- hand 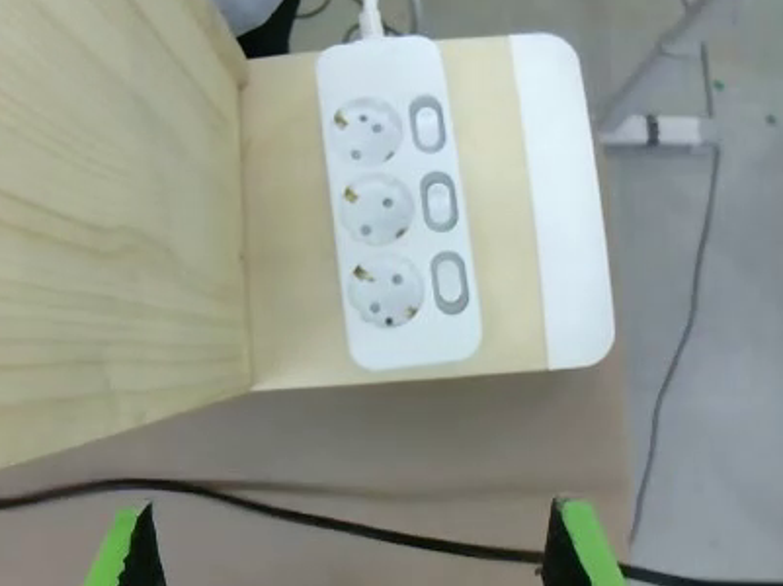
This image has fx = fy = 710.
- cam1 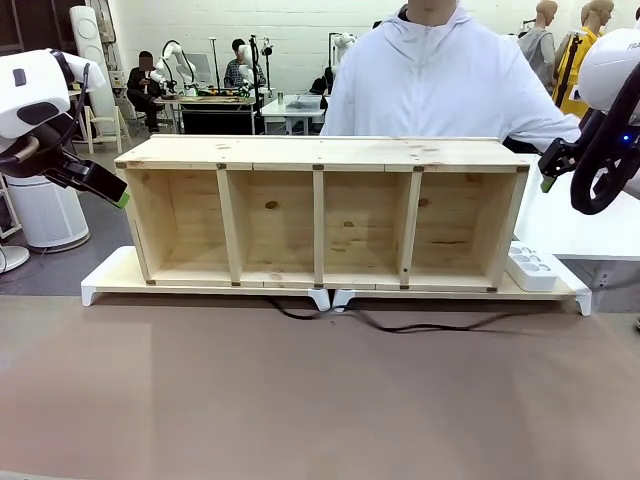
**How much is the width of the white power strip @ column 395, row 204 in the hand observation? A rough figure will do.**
Close to 7 centimeters.

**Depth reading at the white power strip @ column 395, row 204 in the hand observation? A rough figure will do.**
Depth: 36 centimeters.

